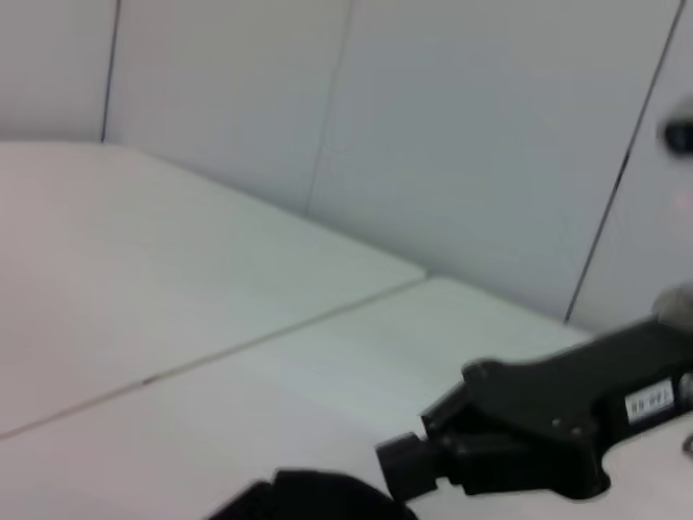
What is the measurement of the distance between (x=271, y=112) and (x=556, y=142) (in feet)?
1.273

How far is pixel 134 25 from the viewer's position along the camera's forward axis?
1007 mm

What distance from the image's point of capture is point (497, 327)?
2.312ft

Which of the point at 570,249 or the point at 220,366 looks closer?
the point at 220,366

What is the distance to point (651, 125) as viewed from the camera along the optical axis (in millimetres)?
717

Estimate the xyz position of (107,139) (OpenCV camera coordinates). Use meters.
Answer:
(-0.372, -0.201, 1.070)

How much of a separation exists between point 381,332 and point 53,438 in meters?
0.321

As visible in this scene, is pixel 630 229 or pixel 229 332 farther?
pixel 630 229

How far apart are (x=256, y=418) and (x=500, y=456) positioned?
19.2cm

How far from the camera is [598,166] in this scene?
2.458 ft

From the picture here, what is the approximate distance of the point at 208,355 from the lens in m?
0.488

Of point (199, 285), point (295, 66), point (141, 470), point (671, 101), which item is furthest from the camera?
point (295, 66)

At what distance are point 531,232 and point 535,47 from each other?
0.213 m

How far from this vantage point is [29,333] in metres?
0.454

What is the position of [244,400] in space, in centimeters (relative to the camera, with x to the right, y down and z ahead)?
(-6.4, 9.2, 44.4)

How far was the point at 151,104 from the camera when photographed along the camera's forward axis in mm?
1021

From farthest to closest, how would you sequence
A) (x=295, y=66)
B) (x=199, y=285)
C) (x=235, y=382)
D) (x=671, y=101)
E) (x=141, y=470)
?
(x=295, y=66), (x=671, y=101), (x=199, y=285), (x=235, y=382), (x=141, y=470)

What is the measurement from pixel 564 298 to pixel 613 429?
525mm

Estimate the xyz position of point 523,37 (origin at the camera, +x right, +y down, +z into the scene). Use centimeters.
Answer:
(21.1, -25.9, 76.0)

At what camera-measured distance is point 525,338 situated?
0.693 m

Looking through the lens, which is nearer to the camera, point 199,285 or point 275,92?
point 199,285

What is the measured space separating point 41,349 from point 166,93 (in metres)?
0.650

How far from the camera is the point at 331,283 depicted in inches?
27.66
